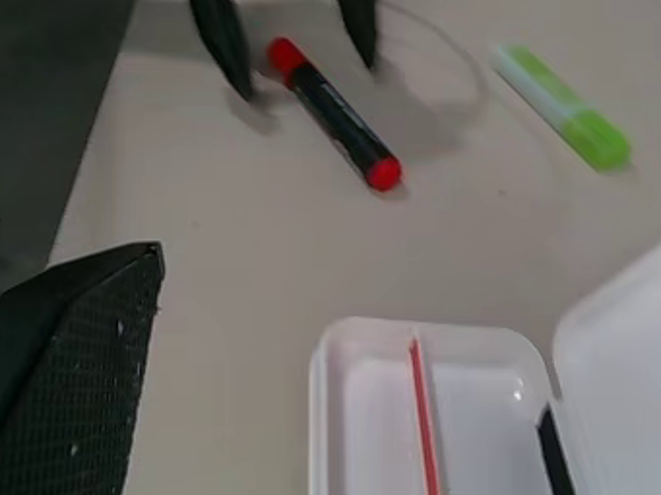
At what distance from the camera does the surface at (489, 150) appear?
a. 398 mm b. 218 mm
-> a
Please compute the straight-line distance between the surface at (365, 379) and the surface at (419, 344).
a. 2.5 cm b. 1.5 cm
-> a
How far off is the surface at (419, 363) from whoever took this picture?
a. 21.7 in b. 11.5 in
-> b
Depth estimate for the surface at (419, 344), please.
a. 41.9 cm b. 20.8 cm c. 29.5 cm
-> c
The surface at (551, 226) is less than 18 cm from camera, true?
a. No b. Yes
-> a
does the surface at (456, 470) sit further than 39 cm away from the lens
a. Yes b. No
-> b
